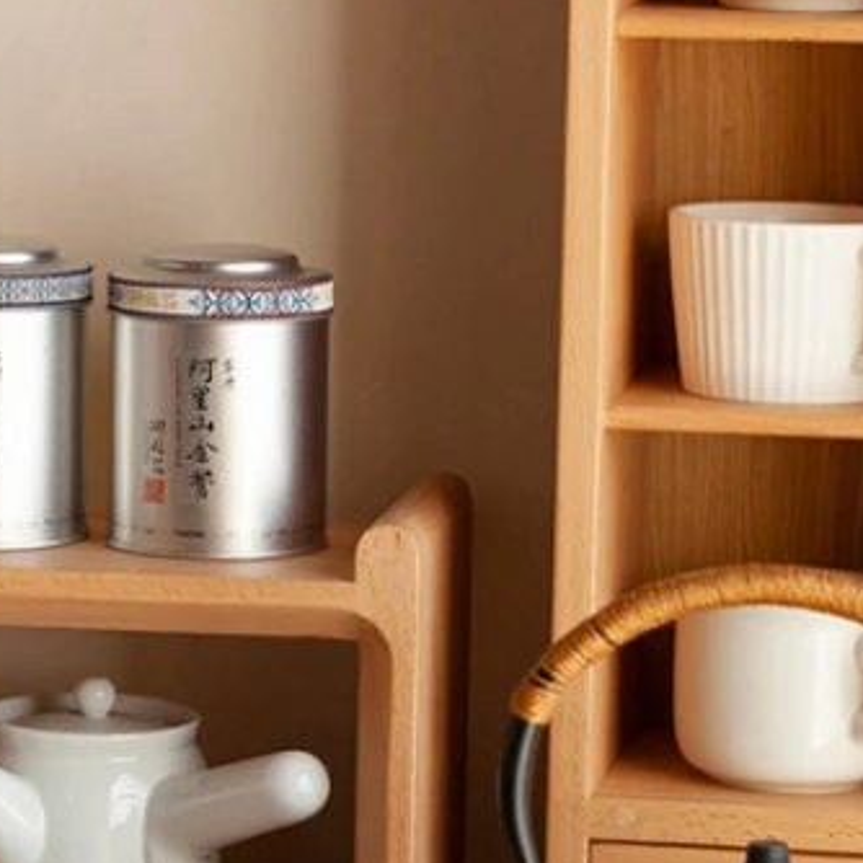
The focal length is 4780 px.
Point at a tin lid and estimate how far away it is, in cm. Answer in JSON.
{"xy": [223, 282], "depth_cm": 161.8}
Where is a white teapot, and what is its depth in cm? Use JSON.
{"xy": [102, 828], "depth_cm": 164.6}
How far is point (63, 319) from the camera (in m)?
1.651
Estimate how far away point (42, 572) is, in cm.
160.1
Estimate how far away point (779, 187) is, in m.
1.690
